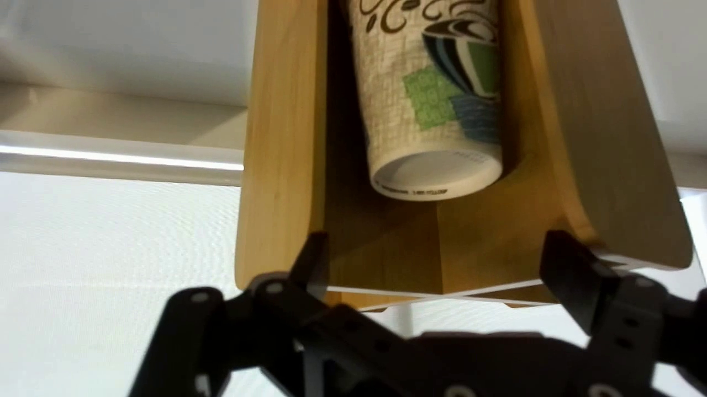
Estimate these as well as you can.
Between the top cup located at (430, 109) and the holder located at (281, 138), which is at greater depth? Answer in a sentence. -> The holder is further away.
What depth would a depth sensor at the camera report for pixel (117, 274)? Tell me briefly. -> Depth: 80.5cm.
Measure the straight-line distance from the holder located at (281, 138) to pixel (279, 172). Answer in a sentence. -> It comes to 1.9cm.
Pixel (338, 214) closer than 40cm to the lens? (yes/no) -> yes
Checking: how far is pixel (279, 172) from my camera right now? Answer in a sentence. -> It's about 18.7cm away.
